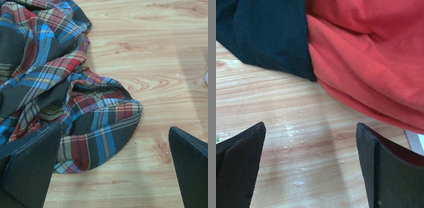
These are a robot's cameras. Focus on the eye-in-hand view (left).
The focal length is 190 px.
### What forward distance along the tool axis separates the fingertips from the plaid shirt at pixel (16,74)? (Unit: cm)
8.7 cm

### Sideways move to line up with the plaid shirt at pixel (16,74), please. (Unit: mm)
120 mm left

